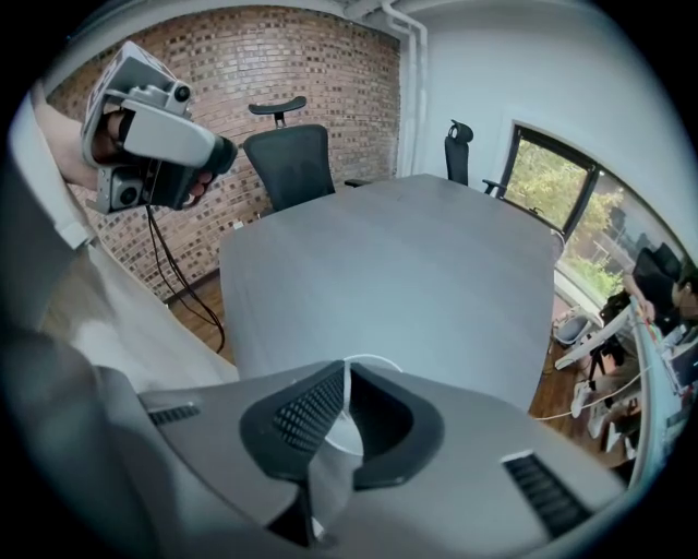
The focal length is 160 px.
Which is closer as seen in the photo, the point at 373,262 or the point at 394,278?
the point at 394,278

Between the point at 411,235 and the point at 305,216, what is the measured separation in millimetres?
323

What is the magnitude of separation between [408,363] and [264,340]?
20.8 centimetres

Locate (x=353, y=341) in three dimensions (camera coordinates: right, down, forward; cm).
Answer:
(0.6, 8.9, 22.0)

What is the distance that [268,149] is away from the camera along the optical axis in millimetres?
731

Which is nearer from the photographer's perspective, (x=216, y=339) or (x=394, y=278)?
(x=394, y=278)

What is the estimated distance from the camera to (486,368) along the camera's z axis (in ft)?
0.561

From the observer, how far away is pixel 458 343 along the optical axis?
0.665ft

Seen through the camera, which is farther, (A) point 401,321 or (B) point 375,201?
(B) point 375,201

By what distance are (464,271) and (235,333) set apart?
44.3cm

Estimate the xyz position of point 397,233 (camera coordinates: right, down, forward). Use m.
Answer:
(0.123, -0.113, 0.401)

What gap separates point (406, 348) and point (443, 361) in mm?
54

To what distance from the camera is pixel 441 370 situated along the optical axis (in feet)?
0.594

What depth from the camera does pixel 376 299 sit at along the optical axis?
0.265m

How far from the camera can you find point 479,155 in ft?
3.910

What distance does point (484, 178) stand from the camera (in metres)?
1.288

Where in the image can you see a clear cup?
[370,361]

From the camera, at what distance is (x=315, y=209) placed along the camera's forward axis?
53.0cm
